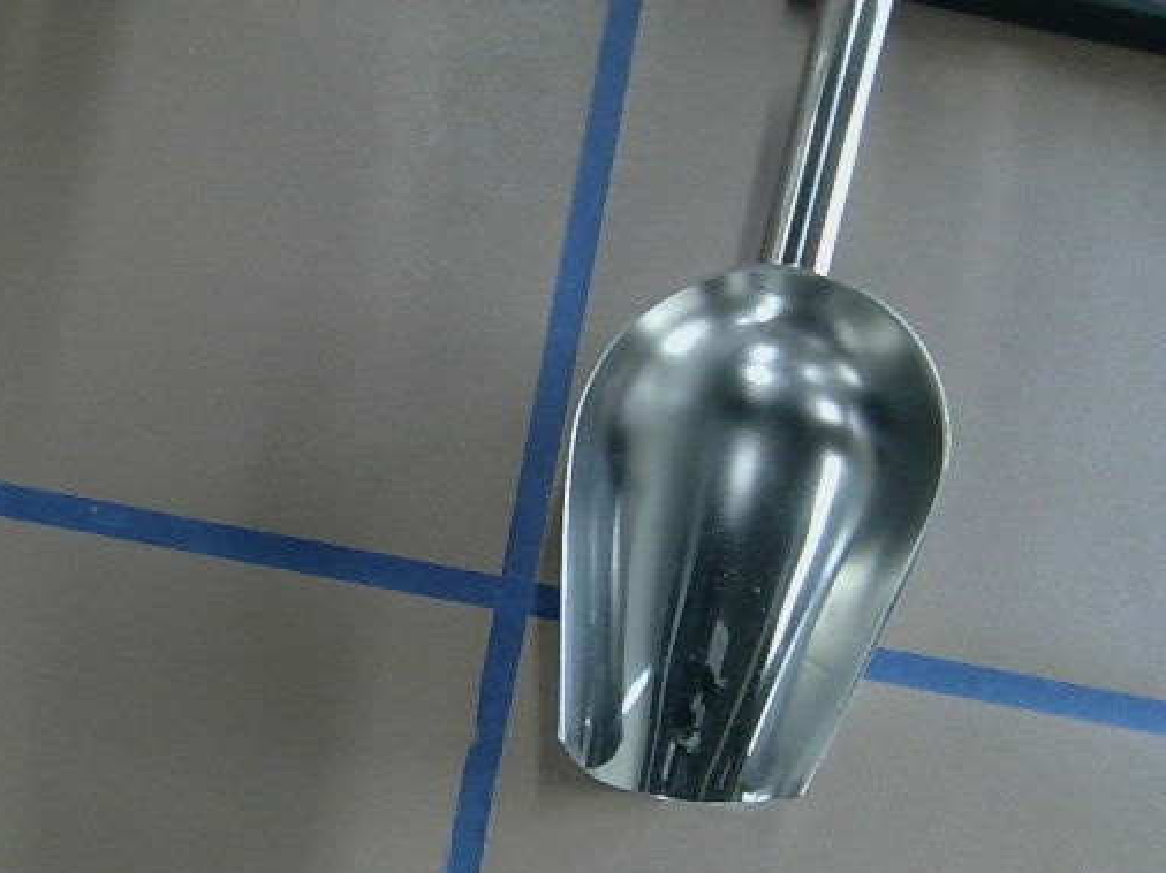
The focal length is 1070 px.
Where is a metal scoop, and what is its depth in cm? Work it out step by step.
Position in the image: (683, 657)
Edge pixels: (611, 346), (946, 458)
Span in pixels = √((946 − 611)² + (458 − 346)²) = 353 px
Real span ≈ 9.1 cm
Depth = focal length × real span / span in pixels = 1070 × 9.1 / 353 = 27.6 cm
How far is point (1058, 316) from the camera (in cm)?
32.2
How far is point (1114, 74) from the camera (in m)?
0.33
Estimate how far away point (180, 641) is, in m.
0.31
